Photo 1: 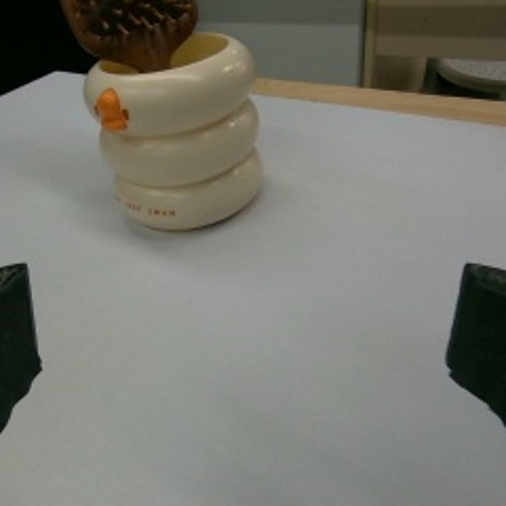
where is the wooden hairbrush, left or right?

Left.

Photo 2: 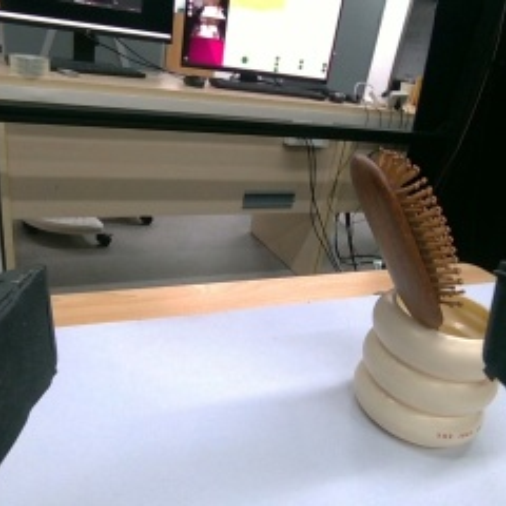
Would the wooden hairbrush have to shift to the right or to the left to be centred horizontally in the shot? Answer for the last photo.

Left.

